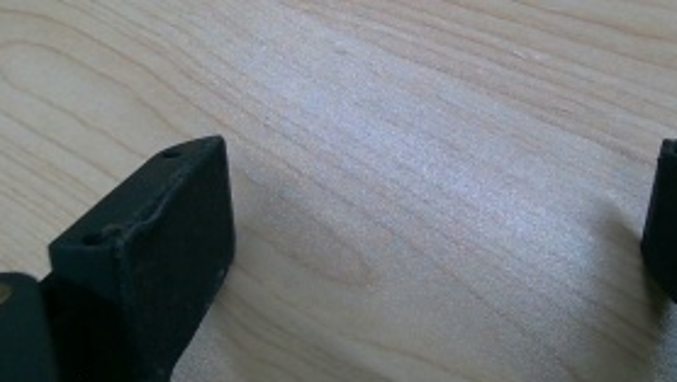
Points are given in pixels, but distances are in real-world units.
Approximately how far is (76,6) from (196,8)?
0.03 metres

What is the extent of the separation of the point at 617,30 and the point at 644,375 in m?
0.08

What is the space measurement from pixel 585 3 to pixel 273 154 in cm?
8.3

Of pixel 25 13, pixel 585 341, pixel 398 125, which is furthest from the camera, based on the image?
pixel 25 13

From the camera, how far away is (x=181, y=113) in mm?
120

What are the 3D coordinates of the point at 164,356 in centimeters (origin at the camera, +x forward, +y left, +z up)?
(6.8, 2.1, -2.0)

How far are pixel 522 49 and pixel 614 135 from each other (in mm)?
29

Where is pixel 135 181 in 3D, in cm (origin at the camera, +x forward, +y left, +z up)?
(7.5, 2.7, 0.2)

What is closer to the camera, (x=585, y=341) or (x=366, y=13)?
(x=585, y=341)

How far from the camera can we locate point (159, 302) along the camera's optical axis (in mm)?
66

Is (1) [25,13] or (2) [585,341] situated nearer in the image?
(2) [585,341]

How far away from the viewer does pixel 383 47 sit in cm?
12.1

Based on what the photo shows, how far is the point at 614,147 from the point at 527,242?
2.9 cm

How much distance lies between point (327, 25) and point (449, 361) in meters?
0.08

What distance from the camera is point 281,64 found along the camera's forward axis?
122mm

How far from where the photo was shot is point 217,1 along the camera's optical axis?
13.1 cm

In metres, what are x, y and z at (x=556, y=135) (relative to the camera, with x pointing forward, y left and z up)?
(0.108, -0.047, 0.012)

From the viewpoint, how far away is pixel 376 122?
0.373ft

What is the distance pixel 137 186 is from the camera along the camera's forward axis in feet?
0.24

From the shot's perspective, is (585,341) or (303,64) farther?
(303,64)

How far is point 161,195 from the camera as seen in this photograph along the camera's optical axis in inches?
2.68

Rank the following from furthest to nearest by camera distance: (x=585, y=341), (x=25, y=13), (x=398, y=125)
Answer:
(x=25, y=13) → (x=398, y=125) → (x=585, y=341)

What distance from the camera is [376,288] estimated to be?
0.328ft
